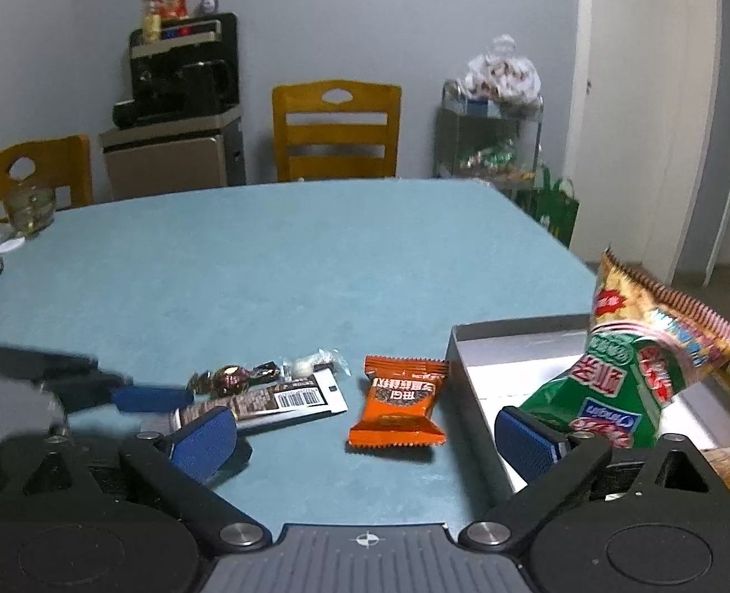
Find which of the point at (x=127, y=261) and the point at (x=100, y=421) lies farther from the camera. the point at (x=127, y=261)
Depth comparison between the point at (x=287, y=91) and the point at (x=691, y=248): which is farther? the point at (x=691, y=248)
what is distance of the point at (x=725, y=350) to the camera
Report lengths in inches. 7.4 inches
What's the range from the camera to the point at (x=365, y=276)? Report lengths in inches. 17.8 inches
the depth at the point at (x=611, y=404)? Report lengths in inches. 8.1 inches
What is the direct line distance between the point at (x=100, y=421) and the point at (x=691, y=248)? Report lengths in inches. 109.3 inches
